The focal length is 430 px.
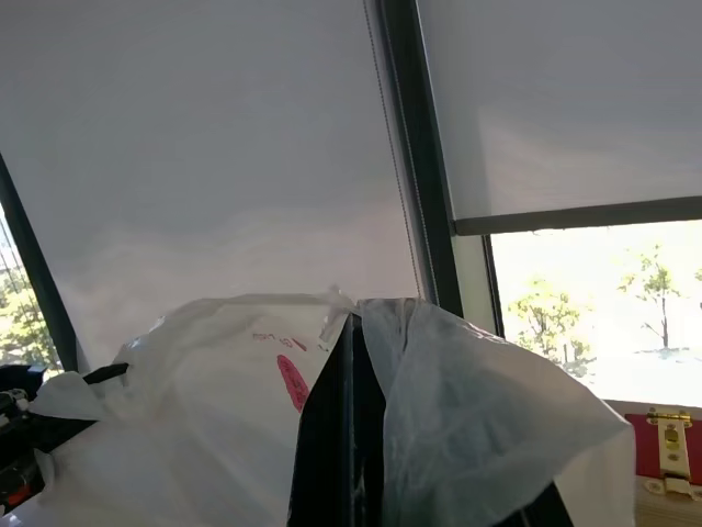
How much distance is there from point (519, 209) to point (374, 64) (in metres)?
0.312

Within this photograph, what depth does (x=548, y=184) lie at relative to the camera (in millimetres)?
610

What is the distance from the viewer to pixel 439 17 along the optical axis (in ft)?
2.001

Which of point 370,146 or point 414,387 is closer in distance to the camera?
point 414,387

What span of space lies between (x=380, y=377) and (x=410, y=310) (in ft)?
0.056

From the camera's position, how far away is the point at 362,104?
2.267ft

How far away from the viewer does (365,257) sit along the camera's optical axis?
2.637 feet

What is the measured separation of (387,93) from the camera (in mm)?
662

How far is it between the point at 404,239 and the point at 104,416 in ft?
1.933

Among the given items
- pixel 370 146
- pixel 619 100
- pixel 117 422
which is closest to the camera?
pixel 117 422

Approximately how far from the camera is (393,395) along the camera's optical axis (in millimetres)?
73

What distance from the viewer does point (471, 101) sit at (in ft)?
2.092

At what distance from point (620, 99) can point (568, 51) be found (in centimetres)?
8.9

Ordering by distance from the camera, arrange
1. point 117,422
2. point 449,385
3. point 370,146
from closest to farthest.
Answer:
point 449,385, point 117,422, point 370,146

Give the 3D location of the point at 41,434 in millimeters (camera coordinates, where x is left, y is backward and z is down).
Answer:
(177, -250, 99)

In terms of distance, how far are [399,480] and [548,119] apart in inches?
24.50

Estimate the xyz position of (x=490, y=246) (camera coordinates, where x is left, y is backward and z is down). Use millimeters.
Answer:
(-260, -767, -32)

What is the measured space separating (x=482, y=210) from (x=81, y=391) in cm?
59.2

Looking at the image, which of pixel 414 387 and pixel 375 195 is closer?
pixel 414 387

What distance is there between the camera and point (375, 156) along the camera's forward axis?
0.717 m

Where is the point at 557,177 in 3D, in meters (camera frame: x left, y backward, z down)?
(-0.297, -0.597, -0.122)

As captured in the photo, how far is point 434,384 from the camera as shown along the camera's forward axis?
72 millimetres

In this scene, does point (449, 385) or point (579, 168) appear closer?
point (449, 385)
